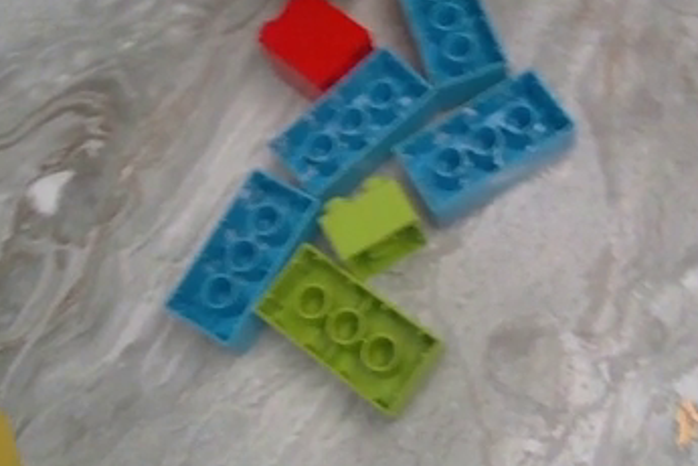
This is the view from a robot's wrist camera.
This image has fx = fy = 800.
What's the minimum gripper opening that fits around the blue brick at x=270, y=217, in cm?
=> roughly 3.1 centimeters
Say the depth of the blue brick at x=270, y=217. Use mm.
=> I'd say 311 millimeters.
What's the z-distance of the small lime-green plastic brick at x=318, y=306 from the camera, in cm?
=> The depth is 29.6 centimeters.
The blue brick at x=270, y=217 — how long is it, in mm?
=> I'd guess 63 millimeters.
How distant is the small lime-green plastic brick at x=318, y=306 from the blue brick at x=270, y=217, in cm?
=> Close to 4.1 centimeters.
